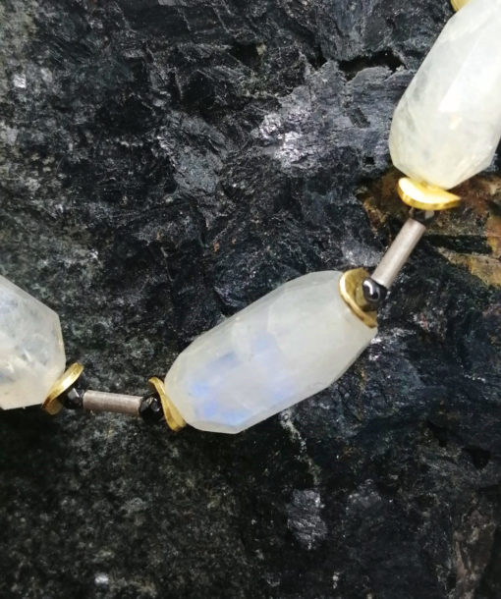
Operator: Hey, how wide's the faceted moonstone bead @ <267, 355>? Say it as you would aloud.
Robot: One centimetre.
Operator: So how long's the faceted moonstone bead @ <267, 355>? Say it as you would aloud.
Robot: Two centimetres.
Operator: How far away does the faceted moonstone bead @ <267, 355> sit from the point where this was shot? Say it as you would aloud.
Robot: Thirteen centimetres.
